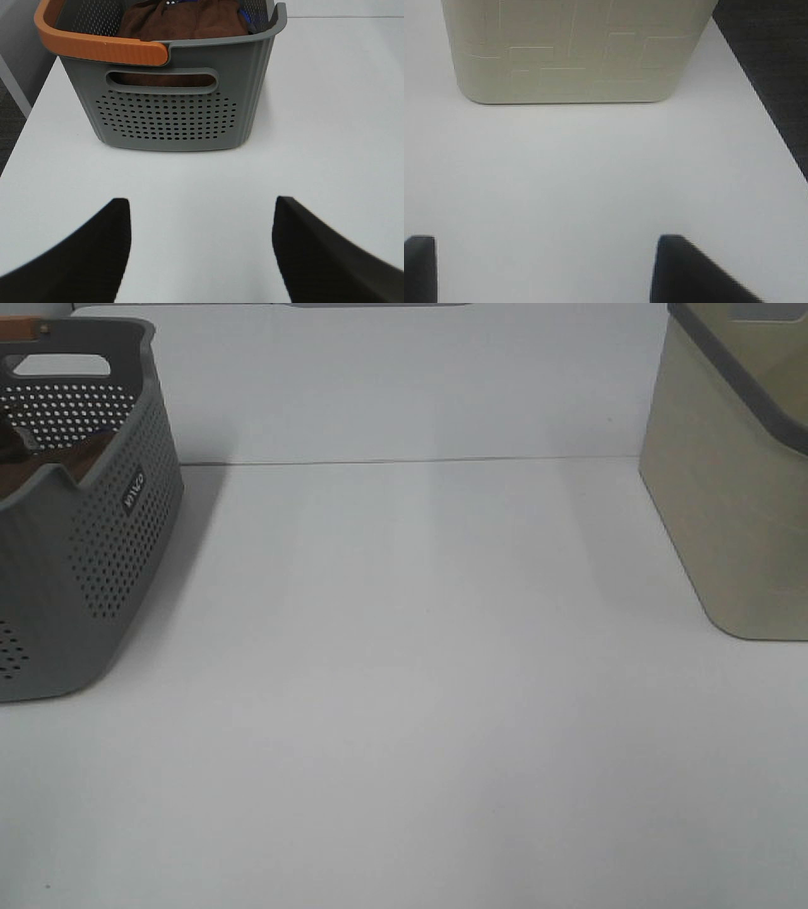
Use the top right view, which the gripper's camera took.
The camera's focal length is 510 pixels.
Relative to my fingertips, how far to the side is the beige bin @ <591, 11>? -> Roughly 3.6 cm right.
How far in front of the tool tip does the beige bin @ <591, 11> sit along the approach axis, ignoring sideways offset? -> Roughly 25.3 cm.
